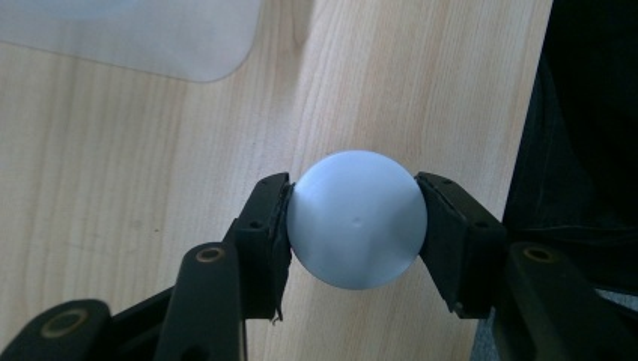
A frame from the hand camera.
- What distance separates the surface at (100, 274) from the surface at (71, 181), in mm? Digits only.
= 55
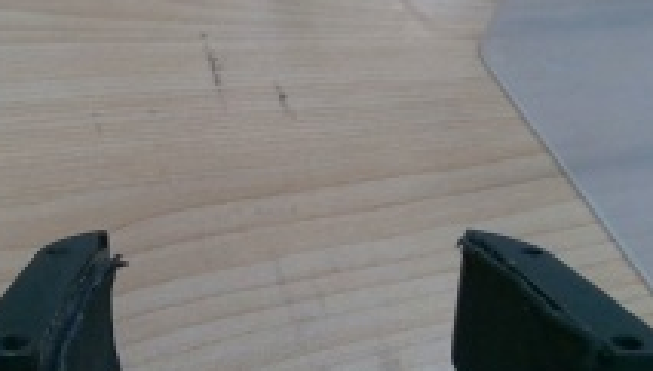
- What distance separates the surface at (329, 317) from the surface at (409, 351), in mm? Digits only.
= 22
